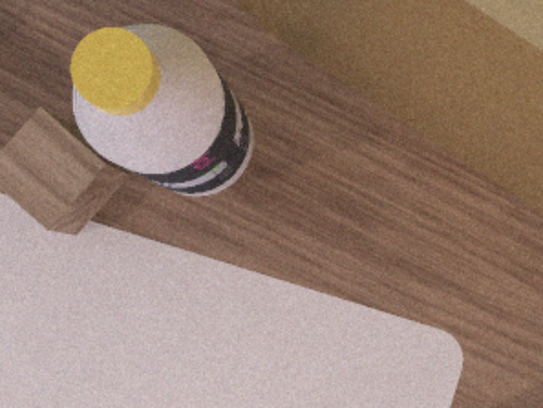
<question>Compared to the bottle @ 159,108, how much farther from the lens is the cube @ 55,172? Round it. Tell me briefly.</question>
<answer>Approximately 10 cm.</answer>
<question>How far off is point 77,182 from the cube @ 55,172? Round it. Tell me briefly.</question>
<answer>Around 1 cm.</answer>
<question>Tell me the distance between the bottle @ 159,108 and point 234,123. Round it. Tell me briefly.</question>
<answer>They're about 7 cm apart.</answer>
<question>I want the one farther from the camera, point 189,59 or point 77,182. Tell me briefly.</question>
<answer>The farther one is point 77,182.</answer>
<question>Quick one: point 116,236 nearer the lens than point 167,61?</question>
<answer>no</answer>
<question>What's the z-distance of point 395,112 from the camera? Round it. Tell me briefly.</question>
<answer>The depth is 48 cm.</answer>
